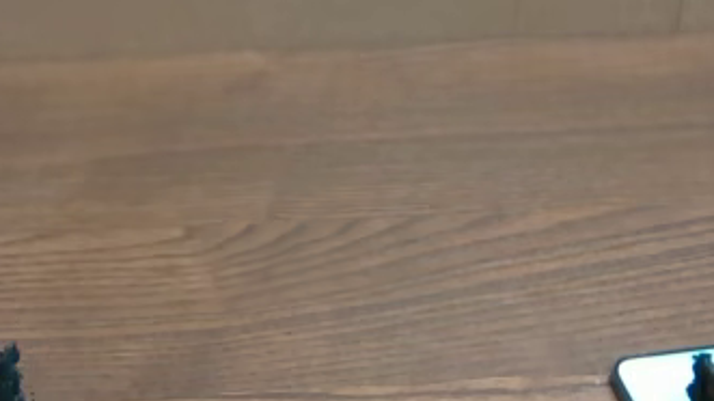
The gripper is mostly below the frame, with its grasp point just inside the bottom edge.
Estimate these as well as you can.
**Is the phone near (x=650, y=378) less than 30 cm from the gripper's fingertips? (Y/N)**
Y.

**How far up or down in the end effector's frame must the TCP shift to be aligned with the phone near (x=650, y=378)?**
Down by 14.5 cm.

